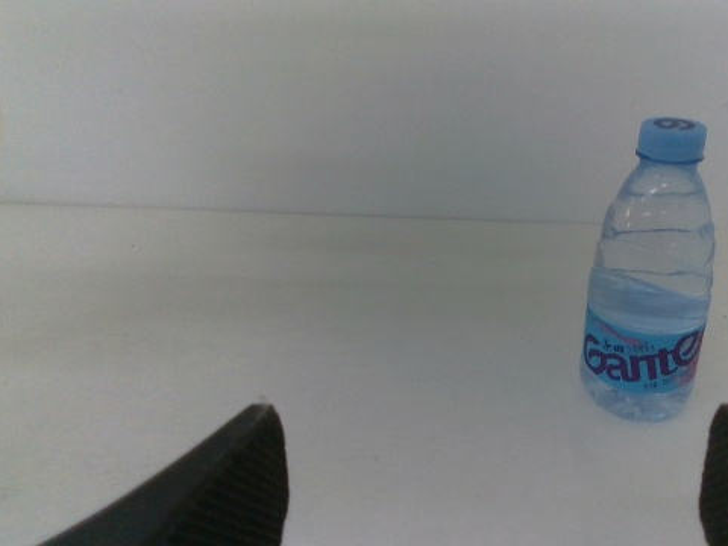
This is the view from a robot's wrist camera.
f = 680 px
From the lens, the bottle @ x=649, y=282 is about 35.3 cm away.
The estimated width of the bottle @ x=649, y=282 is 6.0 cm.
The real-world length of the bottle @ x=649, y=282 comes to approximately 16.5 cm.
